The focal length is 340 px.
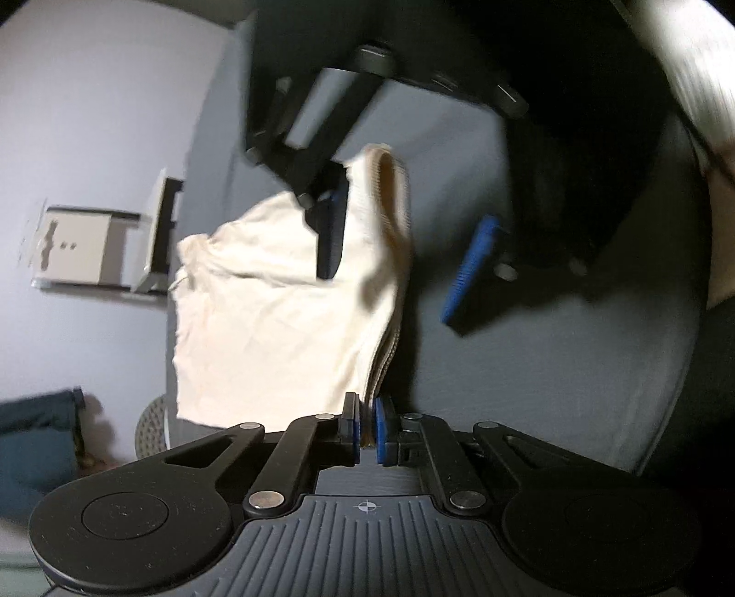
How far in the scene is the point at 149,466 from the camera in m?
0.063

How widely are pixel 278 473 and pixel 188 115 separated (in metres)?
2.223

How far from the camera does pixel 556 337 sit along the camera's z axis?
141 millimetres

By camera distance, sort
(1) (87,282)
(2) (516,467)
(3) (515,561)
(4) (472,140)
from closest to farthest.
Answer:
(3) (515,561)
(2) (516,467)
(4) (472,140)
(1) (87,282)

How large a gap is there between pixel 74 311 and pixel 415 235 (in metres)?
1.612

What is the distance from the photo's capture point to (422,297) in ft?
0.649

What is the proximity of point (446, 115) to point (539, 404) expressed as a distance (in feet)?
0.595

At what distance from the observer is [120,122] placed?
4.196 feet

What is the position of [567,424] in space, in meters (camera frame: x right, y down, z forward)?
(0.093, 0.049, 0.133)

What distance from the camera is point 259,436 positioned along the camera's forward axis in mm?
87

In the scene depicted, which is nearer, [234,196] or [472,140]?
[472,140]

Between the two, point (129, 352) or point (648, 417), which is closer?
point (648, 417)

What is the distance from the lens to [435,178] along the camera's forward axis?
19.7 centimetres

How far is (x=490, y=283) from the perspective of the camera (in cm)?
16.6

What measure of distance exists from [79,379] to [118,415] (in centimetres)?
25.1

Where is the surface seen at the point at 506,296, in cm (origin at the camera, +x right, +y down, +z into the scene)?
(7.1, -1.1, 16.1)

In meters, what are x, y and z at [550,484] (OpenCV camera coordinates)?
(0.040, 0.036, 0.060)

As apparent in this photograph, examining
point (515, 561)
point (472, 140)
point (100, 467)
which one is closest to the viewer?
point (515, 561)

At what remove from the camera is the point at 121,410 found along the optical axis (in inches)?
48.93

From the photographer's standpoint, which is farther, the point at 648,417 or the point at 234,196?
the point at 234,196

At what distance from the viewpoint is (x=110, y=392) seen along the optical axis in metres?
1.218

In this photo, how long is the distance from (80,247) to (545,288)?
167.7cm

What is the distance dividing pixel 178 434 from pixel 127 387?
3.741 feet
